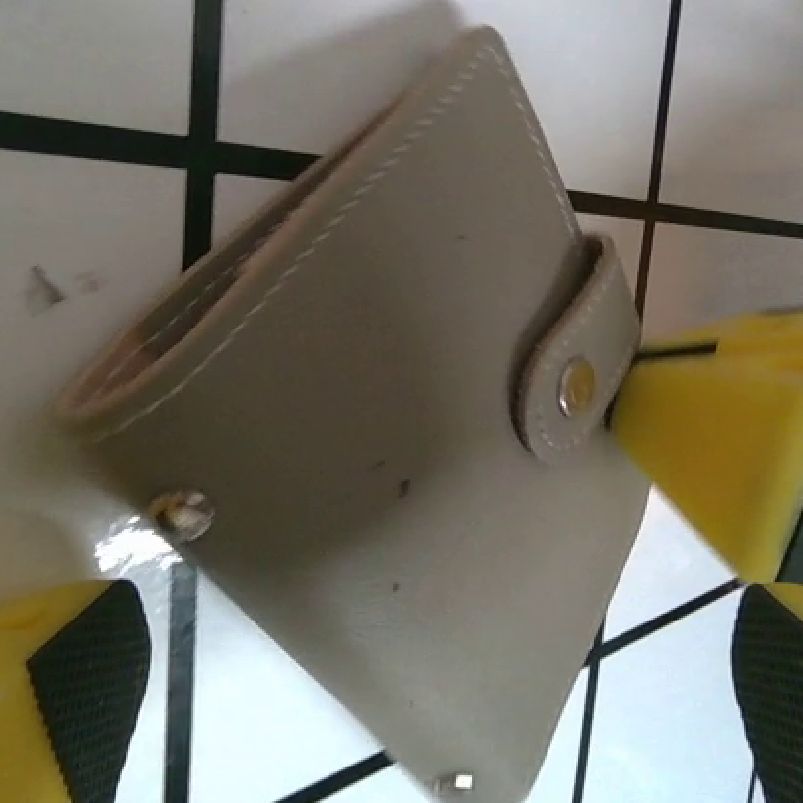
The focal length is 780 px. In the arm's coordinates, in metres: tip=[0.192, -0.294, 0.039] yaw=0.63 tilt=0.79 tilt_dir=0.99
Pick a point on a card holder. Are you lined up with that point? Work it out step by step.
Card holder: pixel (375, 510)
Going straight down, the gripper lands at: (368, 575)
Gap right in the picture ≈ 0.001 m
Gap up in the picture ≈ 0.009 m
Picture right, in the arm's axes = (cos(yaw), sin(yaw)) = (cos(0.63), sin(0.63)) = (0.808, 0.589)
Picture up, in the arm's axes = (-sin(yaw), cos(yaw)) = (-0.589, 0.808)
Move = gap right × picture right + gap up × picture up = 0.001 × (0.808, 0.589) + 0.009 × (-0.589, 0.808) = (-0.004, 0.008) m
New position = tip + move = (0.192, -0.294) + (-0.004, 0.008) = (0.188, -0.286) m
Length of the move = √((-0.004)² + 0.008²) = 0.009 m
Lined up (within 0.02 m)? 0.009 < 0.02, so yes
